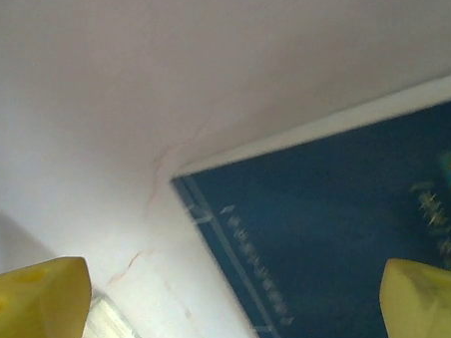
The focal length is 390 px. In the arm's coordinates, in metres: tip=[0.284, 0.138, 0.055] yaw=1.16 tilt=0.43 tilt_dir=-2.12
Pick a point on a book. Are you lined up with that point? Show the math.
Book: at (302, 212)
Going straight down, the gripper lands at: (278, 209)
Gap right in the picture ≈ 0.007 m
Gap up in the picture ≈ 0.001 m
Picture right, in the arm's axes = (cos(yaw), sin(yaw)) = (cos(1.16), sin(1.16)) = (0.399, 0.917)
Picture up, in the arm's axes = (-sin(yaw), cos(yaw)) = (-0.917, 0.399)
Move = gap right × picture right + gap up × picture up = 0.007 × (0.399, 0.917) + 0.001 × (-0.917, 0.399) = (0.002, 0.007) m
Goal = tip + move = (0.284, 0.138) + (0.002, 0.007) = (0.286, 0.145) m
Distance to move = √(0.002² + 0.007²) = 0.007 m
Lined up (within 0.02 m)? 0.007 < 0.02, so yes
